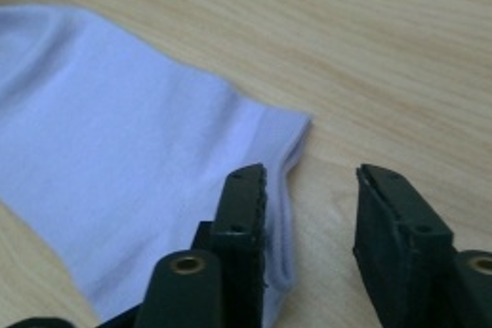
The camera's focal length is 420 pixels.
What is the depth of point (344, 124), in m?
0.145
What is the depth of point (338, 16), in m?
0.166
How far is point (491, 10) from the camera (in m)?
0.157
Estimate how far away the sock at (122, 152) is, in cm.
15.7
